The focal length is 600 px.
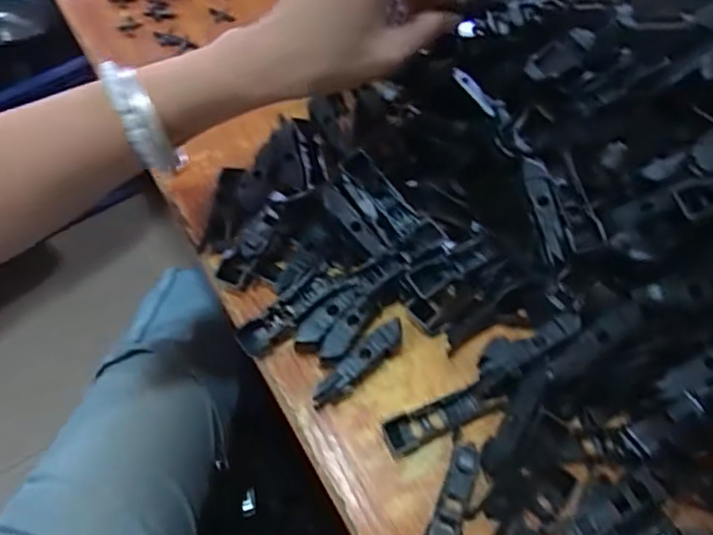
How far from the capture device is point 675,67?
1.216 feet

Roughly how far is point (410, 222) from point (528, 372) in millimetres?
118

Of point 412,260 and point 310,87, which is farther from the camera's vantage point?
point 412,260

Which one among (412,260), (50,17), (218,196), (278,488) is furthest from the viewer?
(50,17)

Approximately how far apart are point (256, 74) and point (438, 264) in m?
0.147

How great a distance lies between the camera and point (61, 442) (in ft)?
1.519

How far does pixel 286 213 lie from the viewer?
37.8 cm

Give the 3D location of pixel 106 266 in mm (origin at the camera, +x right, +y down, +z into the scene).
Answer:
(-434, -2, 1041)

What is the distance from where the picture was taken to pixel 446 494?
0.311 metres

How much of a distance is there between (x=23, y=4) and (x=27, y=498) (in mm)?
933

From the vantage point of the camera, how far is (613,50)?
402 millimetres

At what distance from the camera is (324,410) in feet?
1.118

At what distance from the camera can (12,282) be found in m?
1.035

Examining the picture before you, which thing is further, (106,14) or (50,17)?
(50,17)

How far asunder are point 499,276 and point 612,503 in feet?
0.440

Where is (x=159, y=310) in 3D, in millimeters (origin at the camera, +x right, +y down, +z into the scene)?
(-183, 40, 558)

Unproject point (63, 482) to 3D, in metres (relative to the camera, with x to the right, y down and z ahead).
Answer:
(-0.212, 0.156, 0.435)

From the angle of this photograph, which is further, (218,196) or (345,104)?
(345,104)

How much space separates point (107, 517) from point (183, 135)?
281 mm

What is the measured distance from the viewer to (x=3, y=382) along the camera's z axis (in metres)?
0.966

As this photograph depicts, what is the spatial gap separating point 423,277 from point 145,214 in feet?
2.841

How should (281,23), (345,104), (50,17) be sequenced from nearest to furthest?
(281,23) → (345,104) → (50,17)

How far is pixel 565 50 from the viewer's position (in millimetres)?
383
